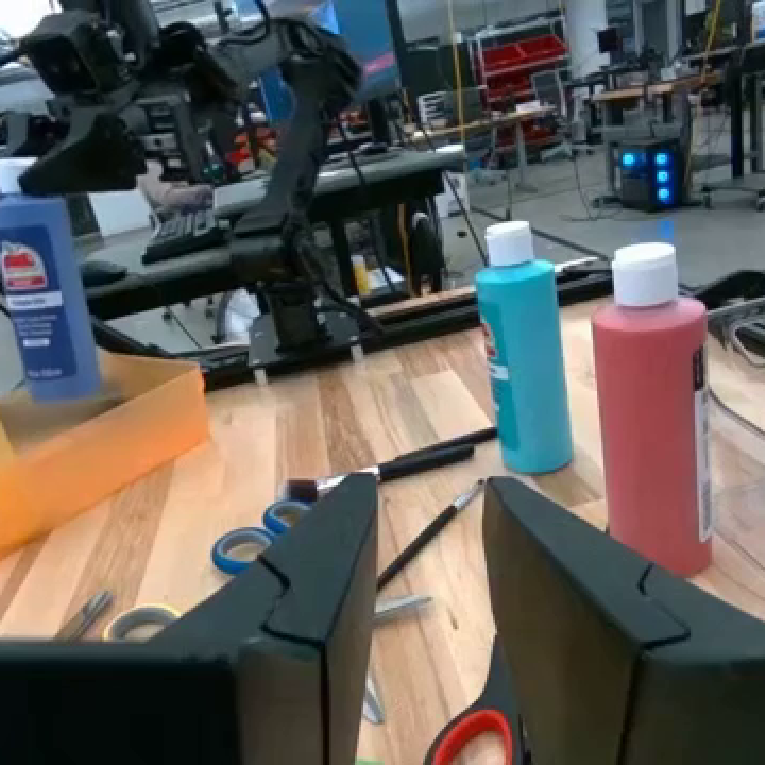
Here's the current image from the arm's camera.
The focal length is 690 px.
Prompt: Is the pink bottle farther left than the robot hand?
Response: No

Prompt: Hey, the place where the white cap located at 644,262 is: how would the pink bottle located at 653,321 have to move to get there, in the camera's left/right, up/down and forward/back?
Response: Left 0.3 cm; up 2.6 cm; forward 0.0 cm

